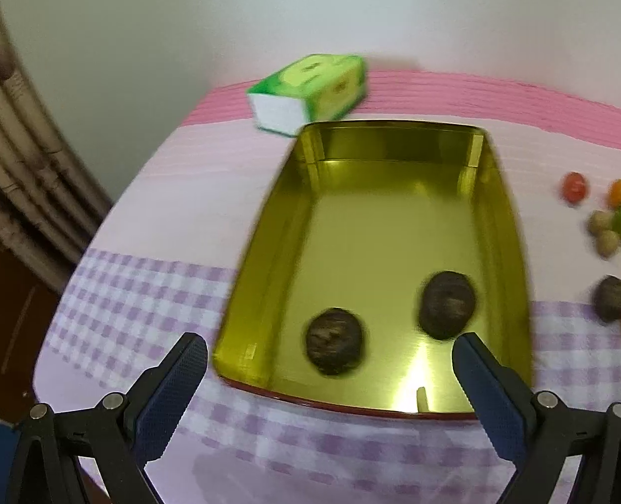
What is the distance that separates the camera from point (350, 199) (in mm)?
272

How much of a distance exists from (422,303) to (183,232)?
0.768 ft

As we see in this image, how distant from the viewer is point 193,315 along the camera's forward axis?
9.20 inches

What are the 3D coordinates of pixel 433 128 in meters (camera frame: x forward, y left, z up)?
(0.245, -0.110, 0.112)

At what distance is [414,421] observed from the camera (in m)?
0.158

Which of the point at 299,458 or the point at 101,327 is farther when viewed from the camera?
the point at 101,327

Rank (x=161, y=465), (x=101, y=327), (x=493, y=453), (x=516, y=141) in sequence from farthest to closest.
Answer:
(x=516, y=141) > (x=101, y=327) > (x=161, y=465) > (x=493, y=453)

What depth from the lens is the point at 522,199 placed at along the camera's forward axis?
0.234 m

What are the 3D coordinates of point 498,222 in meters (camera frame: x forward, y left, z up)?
(0.205, -0.145, 0.022)

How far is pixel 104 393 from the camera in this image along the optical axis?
0.206 meters

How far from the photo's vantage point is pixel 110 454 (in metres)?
0.046

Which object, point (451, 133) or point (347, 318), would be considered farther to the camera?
point (451, 133)

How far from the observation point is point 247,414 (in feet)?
0.597

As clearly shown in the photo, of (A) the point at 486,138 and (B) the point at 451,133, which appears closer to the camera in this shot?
(A) the point at 486,138

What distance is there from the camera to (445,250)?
22.2 cm

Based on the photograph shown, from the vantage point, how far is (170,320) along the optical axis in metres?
0.236

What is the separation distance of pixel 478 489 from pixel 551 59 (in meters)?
0.567

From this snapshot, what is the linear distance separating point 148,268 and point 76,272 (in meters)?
0.134

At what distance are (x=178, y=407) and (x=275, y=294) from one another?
15.0 centimetres

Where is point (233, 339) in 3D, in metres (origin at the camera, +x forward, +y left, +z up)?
(0.181, 0.048, -0.054)

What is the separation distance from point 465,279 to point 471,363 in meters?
0.098

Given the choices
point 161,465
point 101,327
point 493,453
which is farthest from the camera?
point 101,327

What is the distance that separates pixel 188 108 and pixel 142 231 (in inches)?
16.39
